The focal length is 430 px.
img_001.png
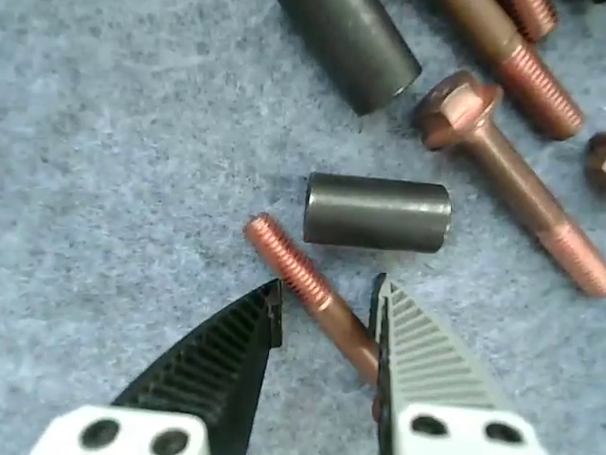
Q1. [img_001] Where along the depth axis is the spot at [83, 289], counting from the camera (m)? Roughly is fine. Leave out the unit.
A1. 0.12

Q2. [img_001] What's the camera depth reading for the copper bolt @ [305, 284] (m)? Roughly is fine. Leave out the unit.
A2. 0.10

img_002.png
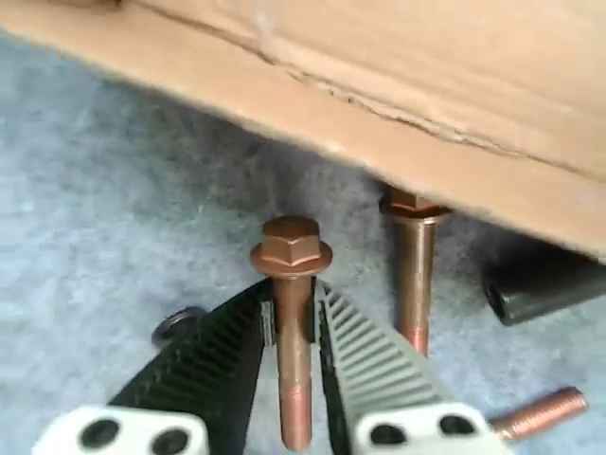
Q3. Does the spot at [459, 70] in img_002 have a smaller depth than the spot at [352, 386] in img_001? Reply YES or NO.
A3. YES.

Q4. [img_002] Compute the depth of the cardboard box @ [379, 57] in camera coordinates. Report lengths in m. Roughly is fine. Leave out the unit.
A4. 0.10

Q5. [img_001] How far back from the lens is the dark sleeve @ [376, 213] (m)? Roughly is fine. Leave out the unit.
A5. 0.10

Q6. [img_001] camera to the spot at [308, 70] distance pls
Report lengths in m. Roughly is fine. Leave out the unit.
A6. 0.10

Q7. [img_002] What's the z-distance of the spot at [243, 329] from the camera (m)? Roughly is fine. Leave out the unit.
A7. 0.10

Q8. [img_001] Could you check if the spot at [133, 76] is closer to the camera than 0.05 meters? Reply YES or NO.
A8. NO.

